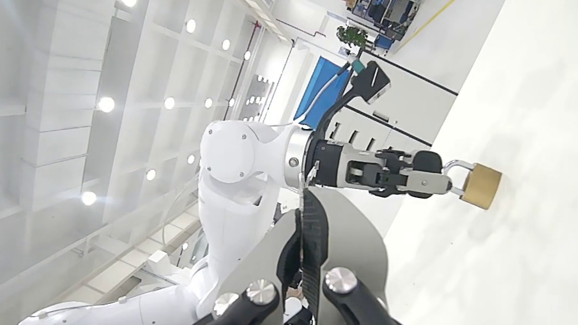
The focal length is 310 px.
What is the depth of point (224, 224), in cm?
40.7
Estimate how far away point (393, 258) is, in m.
0.549
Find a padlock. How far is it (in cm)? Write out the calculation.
Pixel: (481, 182)
Edges: (461, 199), (476, 163)
Apparent span = sqrt((476 - 461)^2 + (199 - 163)^2) = 39 px
Real span: about 4.3 cm
Depth = focal length * real span / apparent span = 310 * 4.3 / 39 = 34.2 cm
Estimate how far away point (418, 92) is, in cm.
183.7
